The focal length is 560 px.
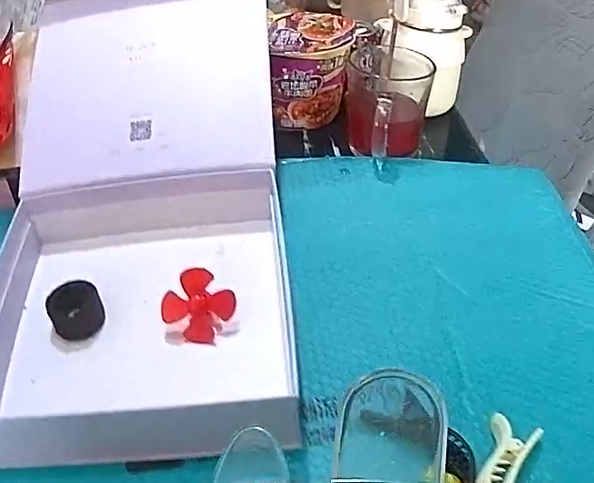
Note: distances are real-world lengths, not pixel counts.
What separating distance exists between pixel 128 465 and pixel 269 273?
18.7cm

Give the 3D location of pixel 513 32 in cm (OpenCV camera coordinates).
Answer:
(36.3, -38.1, 87.5)

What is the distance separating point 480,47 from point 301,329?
777mm

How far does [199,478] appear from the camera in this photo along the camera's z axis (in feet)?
1.034

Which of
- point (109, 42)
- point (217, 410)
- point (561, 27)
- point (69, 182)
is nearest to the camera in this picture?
point (217, 410)

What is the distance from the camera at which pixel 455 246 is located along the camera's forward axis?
0.468m

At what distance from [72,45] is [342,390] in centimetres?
39.7

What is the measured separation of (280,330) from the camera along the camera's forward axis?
399 millimetres

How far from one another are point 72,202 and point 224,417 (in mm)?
253

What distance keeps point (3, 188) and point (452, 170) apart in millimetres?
443

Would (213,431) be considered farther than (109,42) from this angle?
No

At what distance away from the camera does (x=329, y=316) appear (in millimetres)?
413

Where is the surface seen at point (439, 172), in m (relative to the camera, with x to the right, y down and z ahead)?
(0.138, -0.071, 0.535)

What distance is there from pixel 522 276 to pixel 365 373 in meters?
0.167

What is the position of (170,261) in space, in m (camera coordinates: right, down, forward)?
(-0.105, 0.015, 0.453)

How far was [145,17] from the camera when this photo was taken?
48.8 centimetres

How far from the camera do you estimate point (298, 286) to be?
436mm

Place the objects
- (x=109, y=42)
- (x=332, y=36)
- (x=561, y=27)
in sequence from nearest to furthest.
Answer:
1. (x=109, y=42)
2. (x=332, y=36)
3. (x=561, y=27)

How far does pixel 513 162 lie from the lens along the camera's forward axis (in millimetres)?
810

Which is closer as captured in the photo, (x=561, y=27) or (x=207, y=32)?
(x=207, y=32)

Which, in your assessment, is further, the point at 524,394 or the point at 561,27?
the point at 561,27

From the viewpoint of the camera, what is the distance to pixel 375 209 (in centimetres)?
50.0

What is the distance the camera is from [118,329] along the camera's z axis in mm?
402
